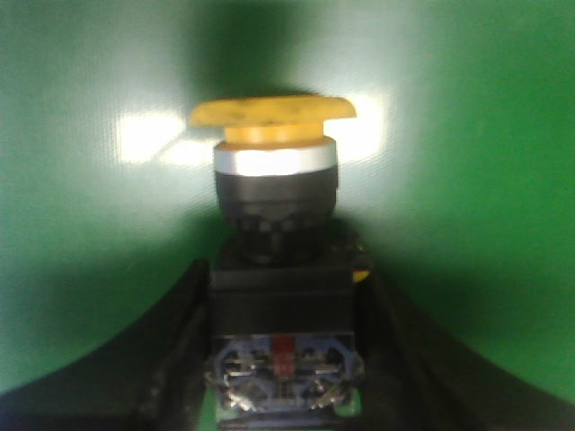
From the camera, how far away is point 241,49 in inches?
4.72

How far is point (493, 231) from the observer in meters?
0.133

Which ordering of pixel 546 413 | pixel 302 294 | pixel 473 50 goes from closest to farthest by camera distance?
pixel 546 413 < pixel 302 294 < pixel 473 50

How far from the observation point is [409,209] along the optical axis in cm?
13.1

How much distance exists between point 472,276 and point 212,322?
81mm

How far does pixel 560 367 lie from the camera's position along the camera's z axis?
14.4 centimetres

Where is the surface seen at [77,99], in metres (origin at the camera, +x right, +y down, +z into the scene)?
(-0.057, -0.026, 0.121)

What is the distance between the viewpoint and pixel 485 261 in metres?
0.135

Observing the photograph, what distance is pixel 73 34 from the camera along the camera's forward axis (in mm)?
118

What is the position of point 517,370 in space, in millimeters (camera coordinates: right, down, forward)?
(74, 56, 143)

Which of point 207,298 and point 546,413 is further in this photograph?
point 207,298

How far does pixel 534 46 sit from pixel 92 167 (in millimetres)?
128

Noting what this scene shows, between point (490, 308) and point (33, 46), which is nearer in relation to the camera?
point (33, 46)

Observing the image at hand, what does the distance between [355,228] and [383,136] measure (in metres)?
0.028

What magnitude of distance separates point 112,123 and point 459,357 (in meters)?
0.102

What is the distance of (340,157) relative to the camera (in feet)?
0.417

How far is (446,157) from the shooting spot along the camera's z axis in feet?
0.421

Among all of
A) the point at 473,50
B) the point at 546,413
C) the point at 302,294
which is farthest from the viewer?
the point at 473,50

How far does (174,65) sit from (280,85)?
0.029m

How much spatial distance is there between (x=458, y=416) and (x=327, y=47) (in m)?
0.093

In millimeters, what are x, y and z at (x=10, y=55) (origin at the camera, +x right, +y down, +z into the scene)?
(-74, -37, 118)

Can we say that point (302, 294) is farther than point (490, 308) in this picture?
No

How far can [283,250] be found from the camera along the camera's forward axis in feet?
0.333
